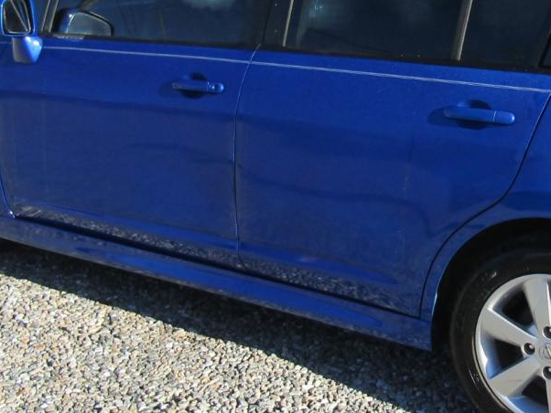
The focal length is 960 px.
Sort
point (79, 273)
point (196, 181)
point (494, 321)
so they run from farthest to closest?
point (79, 273), point (196, 181), point (494, 321)

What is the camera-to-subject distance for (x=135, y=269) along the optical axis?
3.83 meters

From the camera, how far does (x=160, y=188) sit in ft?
12.0

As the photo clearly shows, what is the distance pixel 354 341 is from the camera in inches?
148

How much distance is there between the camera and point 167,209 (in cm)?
367

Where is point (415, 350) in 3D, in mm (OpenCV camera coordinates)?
(543, 558, 3693)

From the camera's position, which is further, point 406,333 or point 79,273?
point 79,273

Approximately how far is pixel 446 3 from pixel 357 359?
1.38 meters

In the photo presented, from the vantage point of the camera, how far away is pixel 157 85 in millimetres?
3599

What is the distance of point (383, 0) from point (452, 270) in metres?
0.92

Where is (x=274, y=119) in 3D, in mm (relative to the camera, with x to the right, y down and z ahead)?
(-2, -296, 3270)

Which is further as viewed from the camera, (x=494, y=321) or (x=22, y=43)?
(x=22, y=43)

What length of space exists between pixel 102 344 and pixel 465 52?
70.3 inches

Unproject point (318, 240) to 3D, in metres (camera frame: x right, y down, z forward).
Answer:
(0.15, 0.12, 3.27)

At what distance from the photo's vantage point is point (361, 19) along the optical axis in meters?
3.20

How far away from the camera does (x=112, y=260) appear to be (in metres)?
3.92

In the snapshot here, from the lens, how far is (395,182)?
9.90 ft

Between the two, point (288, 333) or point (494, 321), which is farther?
point (288, 333)

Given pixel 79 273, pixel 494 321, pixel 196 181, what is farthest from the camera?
pixel 79 273

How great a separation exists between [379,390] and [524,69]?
1.26 meters

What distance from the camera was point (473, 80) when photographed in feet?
9.43

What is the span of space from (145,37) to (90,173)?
57 cm

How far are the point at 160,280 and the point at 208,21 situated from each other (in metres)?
1.10
